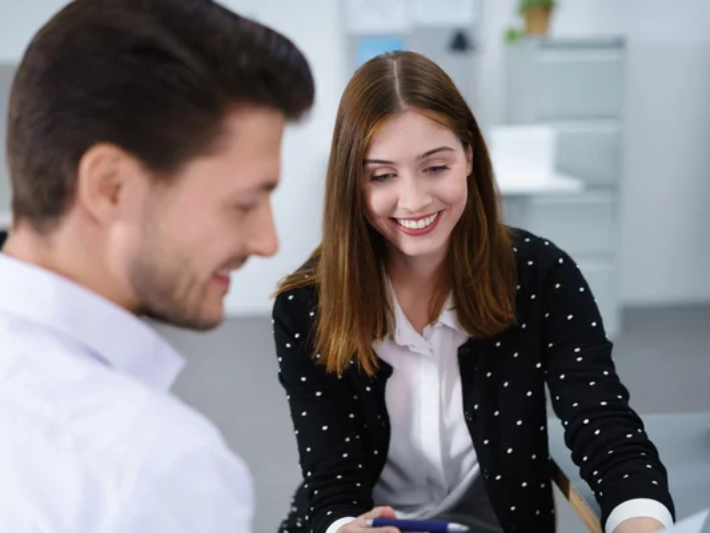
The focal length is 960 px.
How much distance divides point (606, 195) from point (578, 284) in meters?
3.23

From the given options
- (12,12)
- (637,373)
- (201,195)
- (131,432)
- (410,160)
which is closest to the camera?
(131,432)

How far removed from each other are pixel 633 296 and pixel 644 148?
81 cm

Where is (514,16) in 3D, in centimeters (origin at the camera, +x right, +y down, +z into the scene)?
(84, -132, 505)

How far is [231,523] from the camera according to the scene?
675 millimetres

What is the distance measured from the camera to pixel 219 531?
667 mm

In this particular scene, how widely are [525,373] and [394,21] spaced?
12.5 feet

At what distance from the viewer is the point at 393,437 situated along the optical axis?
1.54 m

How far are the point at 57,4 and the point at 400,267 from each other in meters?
4.01

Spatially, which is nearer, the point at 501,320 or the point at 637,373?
the point at 501,320

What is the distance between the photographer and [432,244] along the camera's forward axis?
1.48 m

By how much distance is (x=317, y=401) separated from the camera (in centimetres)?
151

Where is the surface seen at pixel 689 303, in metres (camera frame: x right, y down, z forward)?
(1.86, 0.20, 5.30)

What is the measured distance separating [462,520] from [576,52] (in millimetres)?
3411

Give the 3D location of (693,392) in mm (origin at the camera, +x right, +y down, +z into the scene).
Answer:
(1347, 501, 3805)

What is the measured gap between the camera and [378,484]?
5.13ft

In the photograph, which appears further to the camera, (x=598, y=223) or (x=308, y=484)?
(x=598, y=223)

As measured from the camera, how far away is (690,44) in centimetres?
508

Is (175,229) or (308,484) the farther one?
(308,484)

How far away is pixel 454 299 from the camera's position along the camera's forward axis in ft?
5.06

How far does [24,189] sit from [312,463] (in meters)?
0.81

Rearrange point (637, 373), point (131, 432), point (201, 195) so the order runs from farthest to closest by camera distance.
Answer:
point (637, 373)
point (201, 195)
point (131, 432)

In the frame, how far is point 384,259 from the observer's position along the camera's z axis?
159cm
